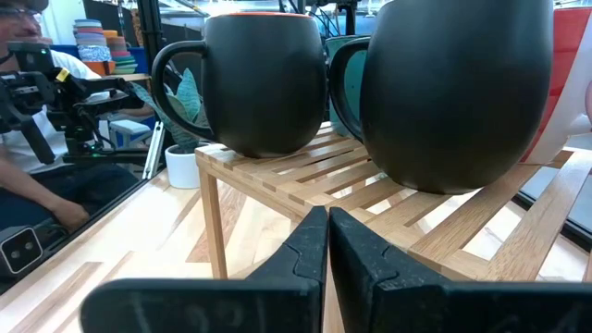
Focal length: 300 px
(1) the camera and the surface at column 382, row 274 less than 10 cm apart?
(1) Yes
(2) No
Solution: (1) Yes
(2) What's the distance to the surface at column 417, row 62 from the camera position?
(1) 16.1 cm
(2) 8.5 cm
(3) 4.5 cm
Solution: (1) 16.1 cm
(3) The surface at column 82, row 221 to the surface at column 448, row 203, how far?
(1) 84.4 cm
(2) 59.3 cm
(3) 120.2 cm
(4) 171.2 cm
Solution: (2) 59.3 cm
